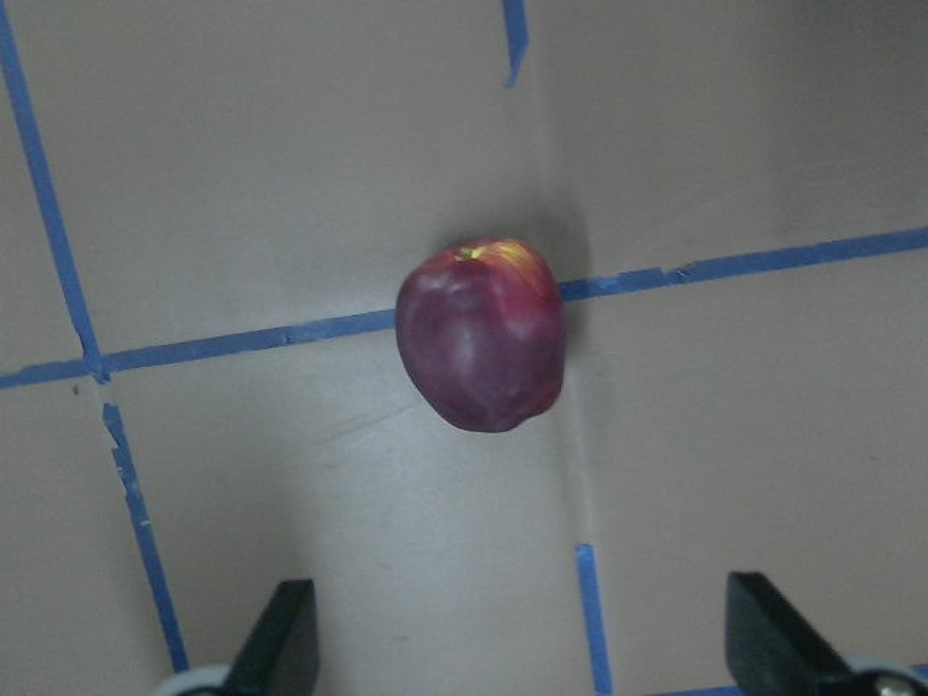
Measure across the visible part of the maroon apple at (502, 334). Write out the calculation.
Real span: about 7.2 cm
Edge pixels: (396, 334), (564, 334)
Span in pixels = 564 - 396 = 168 px
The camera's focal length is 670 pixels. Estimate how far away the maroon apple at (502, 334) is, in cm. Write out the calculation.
Distance = focal length * real span / span in pixels = 670 * 7.2 / 168 = 28.7 cm
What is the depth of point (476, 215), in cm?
32.9
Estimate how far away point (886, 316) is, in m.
0.330
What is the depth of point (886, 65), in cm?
30.6
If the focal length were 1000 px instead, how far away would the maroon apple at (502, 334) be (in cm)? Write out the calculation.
Distance = focal length * real span / span in pixels = 1000 * 7.2 / 168 = 42.9 cm
